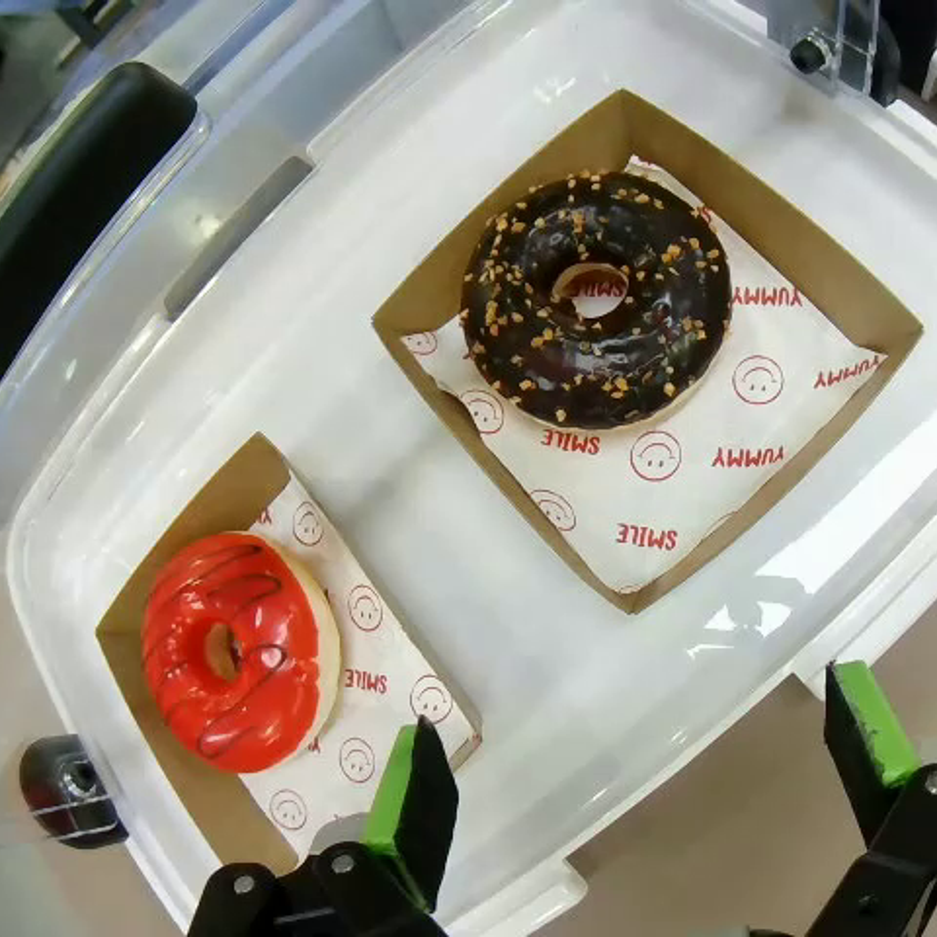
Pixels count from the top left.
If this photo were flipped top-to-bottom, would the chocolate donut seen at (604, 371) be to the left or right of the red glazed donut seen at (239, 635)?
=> Right
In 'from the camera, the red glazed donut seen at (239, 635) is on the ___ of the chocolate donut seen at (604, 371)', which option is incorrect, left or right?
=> Right
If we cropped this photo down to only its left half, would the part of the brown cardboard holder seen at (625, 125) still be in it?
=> No
